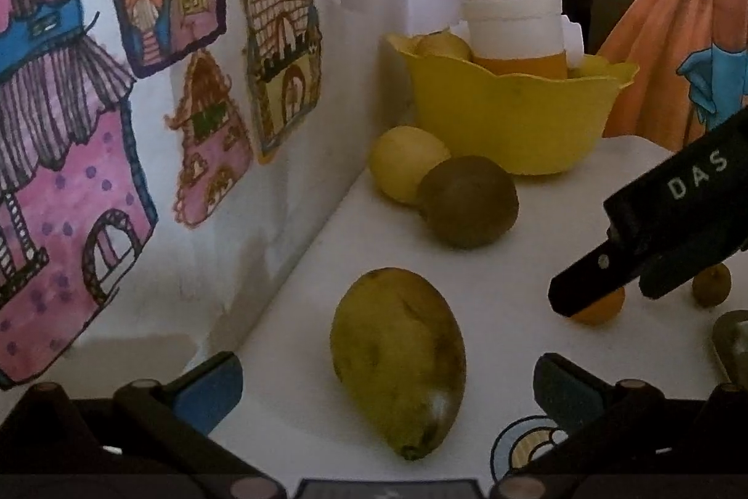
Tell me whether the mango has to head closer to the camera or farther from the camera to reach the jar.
farther
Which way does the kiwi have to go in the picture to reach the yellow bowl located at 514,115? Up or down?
up
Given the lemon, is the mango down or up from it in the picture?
down
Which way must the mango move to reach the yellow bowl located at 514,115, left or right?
right
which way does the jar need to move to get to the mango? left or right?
left
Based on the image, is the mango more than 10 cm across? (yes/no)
no
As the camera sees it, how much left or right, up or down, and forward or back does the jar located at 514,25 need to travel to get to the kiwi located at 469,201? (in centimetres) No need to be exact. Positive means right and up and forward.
-5, -14, -4
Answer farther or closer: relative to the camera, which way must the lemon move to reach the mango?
closer
